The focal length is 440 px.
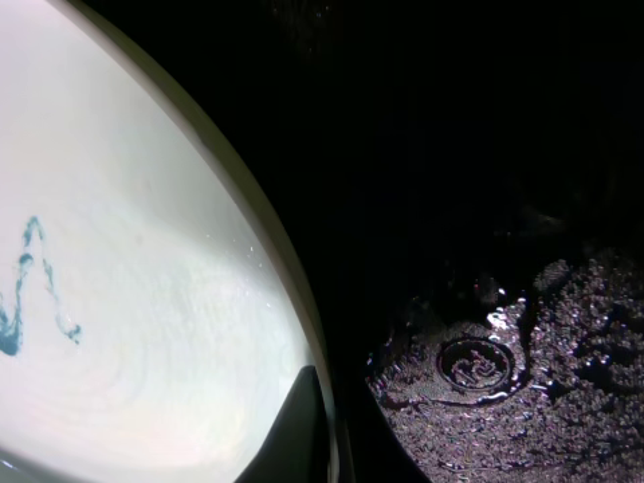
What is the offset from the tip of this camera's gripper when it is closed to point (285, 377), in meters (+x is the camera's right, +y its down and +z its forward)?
(-0.007, -0.003, 0.006)

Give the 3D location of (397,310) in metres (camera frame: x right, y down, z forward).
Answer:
(0.015, 0.014, 0.088)

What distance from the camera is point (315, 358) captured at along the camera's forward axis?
0.09m

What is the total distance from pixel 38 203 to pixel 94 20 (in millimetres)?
45

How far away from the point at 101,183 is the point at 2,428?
0.388 ft

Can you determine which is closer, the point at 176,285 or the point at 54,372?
the point at 176,285

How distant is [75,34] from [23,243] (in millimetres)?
55

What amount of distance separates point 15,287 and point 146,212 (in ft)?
0.17

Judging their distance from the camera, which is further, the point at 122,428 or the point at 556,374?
the point at 122,428

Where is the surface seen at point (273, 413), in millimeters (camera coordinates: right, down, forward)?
(-12, 43, 107)

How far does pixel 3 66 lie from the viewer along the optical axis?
0.08 m

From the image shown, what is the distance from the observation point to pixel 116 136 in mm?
83

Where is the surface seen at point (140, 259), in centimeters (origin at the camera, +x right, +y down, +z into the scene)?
(-4.1, 0.4, 9.6)

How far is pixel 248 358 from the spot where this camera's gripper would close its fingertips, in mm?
18

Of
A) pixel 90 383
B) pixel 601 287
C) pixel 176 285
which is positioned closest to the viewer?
pixel 601 287

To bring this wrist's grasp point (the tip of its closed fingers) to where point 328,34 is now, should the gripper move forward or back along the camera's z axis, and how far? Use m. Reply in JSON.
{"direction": "back", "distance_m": 0.026}

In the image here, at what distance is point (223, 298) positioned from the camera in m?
0.09

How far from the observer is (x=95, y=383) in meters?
0.12

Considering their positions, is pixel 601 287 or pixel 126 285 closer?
pixel 601 287

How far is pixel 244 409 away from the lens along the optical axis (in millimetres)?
110

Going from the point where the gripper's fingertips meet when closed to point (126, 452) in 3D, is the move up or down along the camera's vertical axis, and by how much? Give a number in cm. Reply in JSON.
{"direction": "down", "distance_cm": 3.3}

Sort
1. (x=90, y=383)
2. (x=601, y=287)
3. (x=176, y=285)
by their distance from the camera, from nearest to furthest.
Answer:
(x=601, y=287) < (x=176, y=285) < (x=90, y=383)

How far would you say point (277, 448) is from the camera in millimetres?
61

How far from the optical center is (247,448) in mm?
117

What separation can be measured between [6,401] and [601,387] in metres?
0.17

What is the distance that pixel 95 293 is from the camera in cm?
10.5
